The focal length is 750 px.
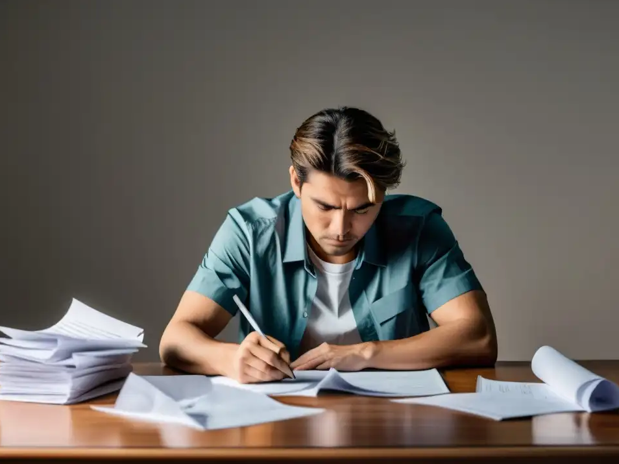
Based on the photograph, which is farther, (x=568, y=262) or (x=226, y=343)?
(x=568, y=262)

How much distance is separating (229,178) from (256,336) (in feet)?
6.52

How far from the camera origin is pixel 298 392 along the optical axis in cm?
121

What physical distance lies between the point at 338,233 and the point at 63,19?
7.08 ft

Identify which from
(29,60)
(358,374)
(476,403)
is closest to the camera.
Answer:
(476,403)

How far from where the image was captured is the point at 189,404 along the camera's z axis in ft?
3.59

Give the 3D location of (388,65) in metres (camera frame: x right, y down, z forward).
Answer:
(0.35, -0.73, 3.29)

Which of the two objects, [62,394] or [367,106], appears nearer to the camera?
[62,394]

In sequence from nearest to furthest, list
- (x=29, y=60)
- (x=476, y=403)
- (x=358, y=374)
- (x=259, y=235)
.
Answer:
(x=476, y=403), (x=358, y=374), (x=259, y=235), (x=29, y=60)

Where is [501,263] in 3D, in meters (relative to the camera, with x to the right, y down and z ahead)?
(0.85, 0.14, 3.31)

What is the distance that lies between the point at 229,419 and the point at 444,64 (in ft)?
8.49

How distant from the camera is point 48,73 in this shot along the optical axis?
3199 millimetres

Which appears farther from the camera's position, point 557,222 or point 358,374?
point 557,222

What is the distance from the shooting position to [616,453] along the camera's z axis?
88cm

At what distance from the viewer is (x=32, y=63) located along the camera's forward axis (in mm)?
3194

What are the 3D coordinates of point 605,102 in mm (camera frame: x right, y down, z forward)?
(1316, -575, 3322)

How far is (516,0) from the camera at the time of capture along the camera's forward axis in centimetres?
330

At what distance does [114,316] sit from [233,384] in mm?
2039

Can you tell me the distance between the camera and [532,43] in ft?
10.8

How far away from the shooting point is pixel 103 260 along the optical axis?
322 centimetres

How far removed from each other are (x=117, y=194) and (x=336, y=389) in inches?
87.5

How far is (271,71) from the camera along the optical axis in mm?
3277

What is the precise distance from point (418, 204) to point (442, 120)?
1528mm
